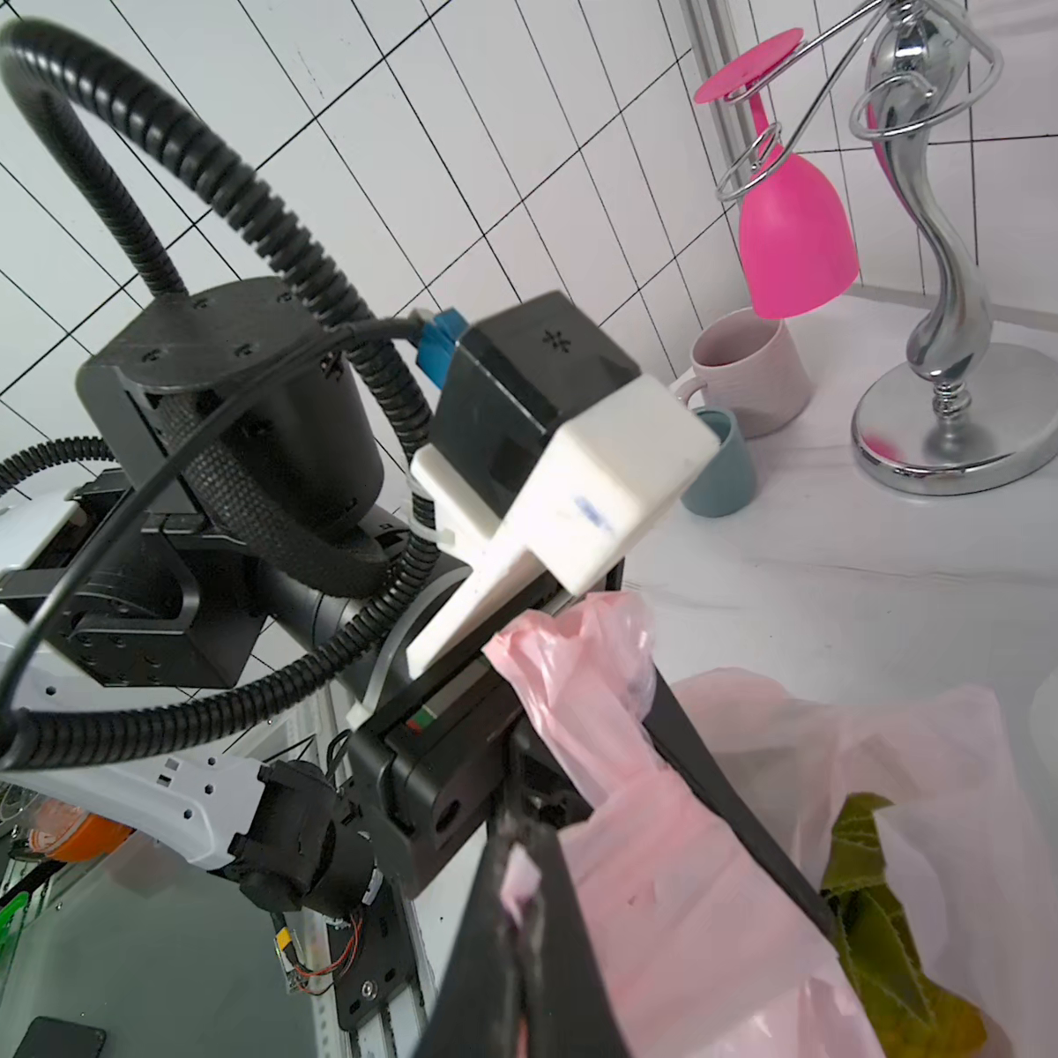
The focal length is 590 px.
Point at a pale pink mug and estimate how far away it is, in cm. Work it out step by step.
Pixel: (745, 358)
Edge pixels: (695, 341), (808, 401)
Apparent span = √((808 - 695)² + (401 - 341)²) = 128 px
Real span ≈ 12.5 cm
Distance from the camera = focal length × real span / apparent span = 590 × 12.5 / 128 = 57.6 cm
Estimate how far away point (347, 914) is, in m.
0.481
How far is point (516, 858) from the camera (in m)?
0.086
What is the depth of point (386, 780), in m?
0.140
